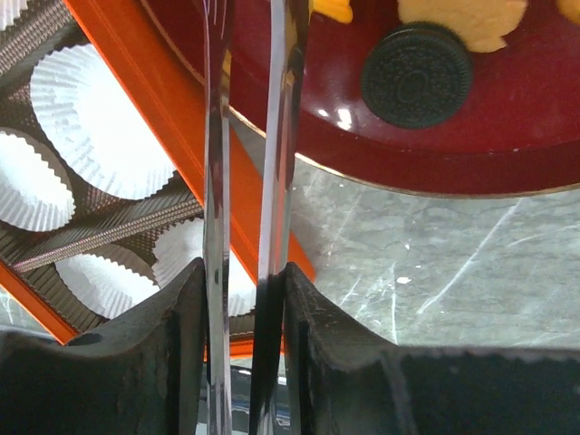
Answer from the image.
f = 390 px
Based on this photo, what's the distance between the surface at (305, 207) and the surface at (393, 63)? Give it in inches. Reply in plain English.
Straight-line distance, the surface at (305, 207) to the surface at (393, 63): 4.1 inches.
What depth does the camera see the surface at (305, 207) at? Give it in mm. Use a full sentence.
The camera sees the surface at (305, 207) at a depth of 245 millimeters.
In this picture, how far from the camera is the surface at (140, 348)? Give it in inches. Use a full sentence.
The camera is separated from the surface at (140, 348) by 2.5 inches.
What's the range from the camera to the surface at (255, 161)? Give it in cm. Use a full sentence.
The surface at (255, 161) is at a depth of 23.5 centimeters.
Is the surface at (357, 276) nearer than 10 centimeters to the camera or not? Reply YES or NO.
NO
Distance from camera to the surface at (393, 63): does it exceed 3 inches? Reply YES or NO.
YES
